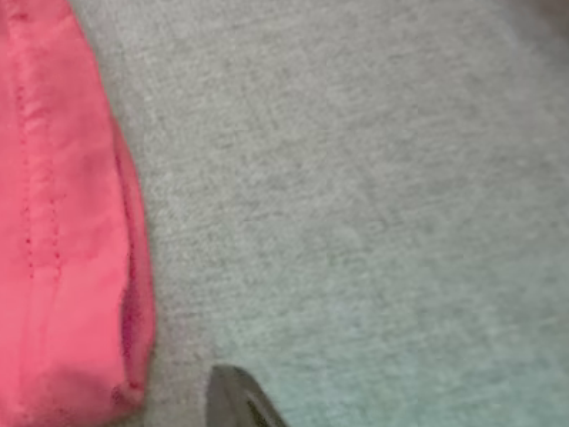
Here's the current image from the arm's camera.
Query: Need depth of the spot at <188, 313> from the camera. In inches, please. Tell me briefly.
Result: The range from the camera to the spot at <188, 313> is 4.7 inches.
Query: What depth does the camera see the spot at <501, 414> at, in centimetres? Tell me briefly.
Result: Seen from the camera, the spot at <501, 414> lies at a depth of 11.0 centimetres.
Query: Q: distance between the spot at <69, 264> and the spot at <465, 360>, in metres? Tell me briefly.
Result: A string stretched from the spot at <69, 264> to the spot at <465, 360> would measure 0.062 metres.
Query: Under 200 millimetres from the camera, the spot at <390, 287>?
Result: Yes.
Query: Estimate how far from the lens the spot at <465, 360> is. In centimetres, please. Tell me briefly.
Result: From the lens, the spot at <465, 360> is about 11.5 centimetres away.
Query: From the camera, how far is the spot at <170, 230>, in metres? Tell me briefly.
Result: The spot at <170, 230> lies at roughly 0.130 metres from the camera.
